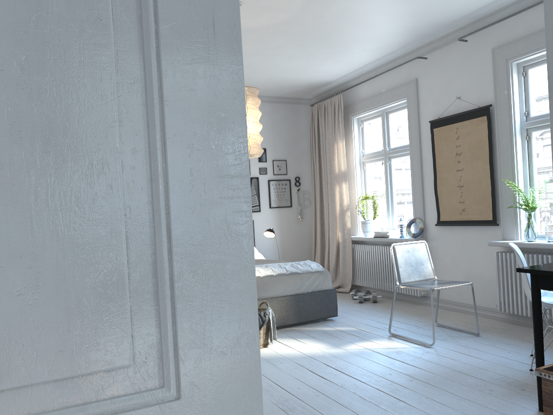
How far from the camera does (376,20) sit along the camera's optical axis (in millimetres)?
4344

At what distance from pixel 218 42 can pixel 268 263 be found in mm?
4314

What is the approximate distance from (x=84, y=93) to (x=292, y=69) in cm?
537

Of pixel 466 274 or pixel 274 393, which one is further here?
pixel 466 274

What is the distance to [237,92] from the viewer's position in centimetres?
70

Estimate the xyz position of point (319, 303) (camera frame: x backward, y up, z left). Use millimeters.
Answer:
(-4797, -872, -430)

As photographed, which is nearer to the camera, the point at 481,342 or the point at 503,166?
the point at 481,342

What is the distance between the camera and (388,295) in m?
5.95

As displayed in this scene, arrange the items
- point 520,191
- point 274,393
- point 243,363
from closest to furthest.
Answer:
1. point 243,363
2. point 274,393
3. point 520,191

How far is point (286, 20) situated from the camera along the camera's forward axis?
13.9ft

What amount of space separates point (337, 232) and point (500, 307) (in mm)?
2497

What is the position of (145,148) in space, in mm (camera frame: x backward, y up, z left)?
(-645, 91, 176)

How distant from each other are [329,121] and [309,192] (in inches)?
47.3

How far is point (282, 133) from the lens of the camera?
7.12 m

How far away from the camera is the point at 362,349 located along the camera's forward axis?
3812 mm

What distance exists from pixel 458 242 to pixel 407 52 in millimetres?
2164

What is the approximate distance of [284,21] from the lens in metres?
4.26

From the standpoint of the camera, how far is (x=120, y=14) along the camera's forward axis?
634 mm

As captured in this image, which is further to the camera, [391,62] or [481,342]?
[391,62]

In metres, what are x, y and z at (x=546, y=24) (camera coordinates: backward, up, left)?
(-1.60, 0.64, -0.90)

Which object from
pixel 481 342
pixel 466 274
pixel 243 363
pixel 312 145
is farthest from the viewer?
pixel 312 145

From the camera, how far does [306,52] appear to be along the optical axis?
511 centimetres

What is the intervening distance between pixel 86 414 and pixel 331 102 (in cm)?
628
